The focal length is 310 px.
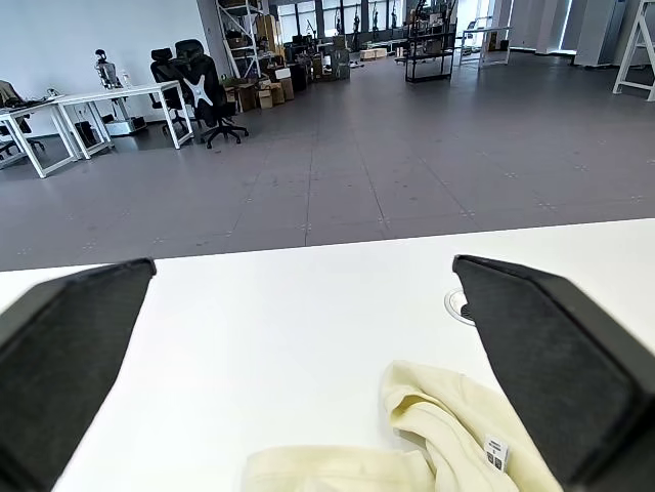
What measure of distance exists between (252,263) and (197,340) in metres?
0.150

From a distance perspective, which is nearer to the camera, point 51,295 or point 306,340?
point 51,295

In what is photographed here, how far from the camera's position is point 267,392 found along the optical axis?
0.300m

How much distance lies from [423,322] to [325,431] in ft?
0.525

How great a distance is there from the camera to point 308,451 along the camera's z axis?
0.244 metres

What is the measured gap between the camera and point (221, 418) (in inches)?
11.12

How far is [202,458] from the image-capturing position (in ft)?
0.838

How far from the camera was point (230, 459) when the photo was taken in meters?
0.252

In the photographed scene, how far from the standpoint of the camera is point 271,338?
35.7 centimetres

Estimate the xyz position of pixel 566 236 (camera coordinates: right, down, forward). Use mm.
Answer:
(342, -35, 445)

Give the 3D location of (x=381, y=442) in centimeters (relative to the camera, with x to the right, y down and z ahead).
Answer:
(4.2, 14.3, 24.5)

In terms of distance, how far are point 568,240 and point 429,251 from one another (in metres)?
0.191

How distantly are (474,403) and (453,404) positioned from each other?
0.017m

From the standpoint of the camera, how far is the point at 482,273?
0.084 m

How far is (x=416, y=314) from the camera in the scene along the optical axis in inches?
14.28

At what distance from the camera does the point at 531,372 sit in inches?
2.57

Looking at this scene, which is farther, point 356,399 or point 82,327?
point 356,399

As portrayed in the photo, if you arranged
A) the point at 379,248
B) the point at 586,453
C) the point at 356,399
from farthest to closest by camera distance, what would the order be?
the point at 379,248 → the point at 356,399 → the point at 586,453

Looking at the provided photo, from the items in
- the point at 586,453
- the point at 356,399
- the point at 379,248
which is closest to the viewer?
the point at 586,453

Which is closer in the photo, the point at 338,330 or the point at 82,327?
the point at 82,327

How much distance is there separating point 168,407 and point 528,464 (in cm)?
30.3

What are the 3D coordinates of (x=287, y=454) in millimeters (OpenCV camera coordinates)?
(-32, 151, 243)
